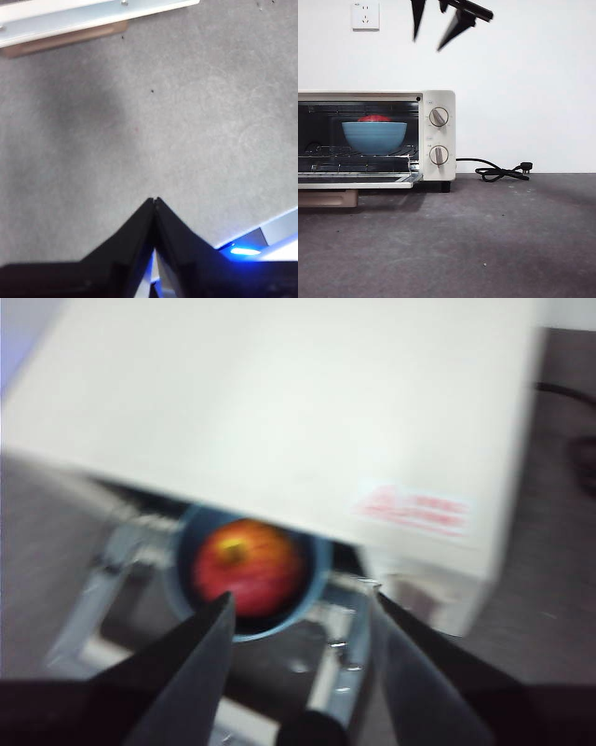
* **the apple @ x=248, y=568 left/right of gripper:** Left
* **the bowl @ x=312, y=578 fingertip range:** 16.8 cm
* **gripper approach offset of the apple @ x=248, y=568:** 15.0 cm
